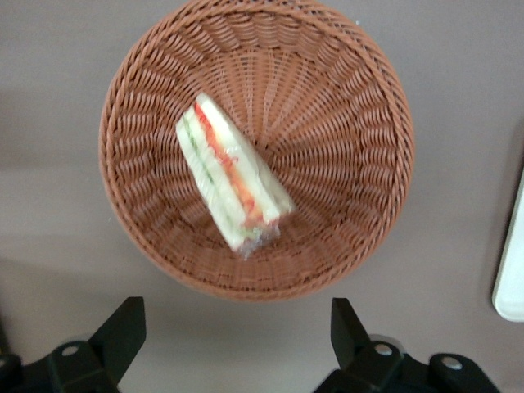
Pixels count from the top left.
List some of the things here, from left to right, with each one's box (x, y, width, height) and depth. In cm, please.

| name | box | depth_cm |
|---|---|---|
| brown wicker basket | [99, 0, 314, 301] | 31.3 |
| wrapped sandwich | [176, 93, 119, 165] | 24.1 |

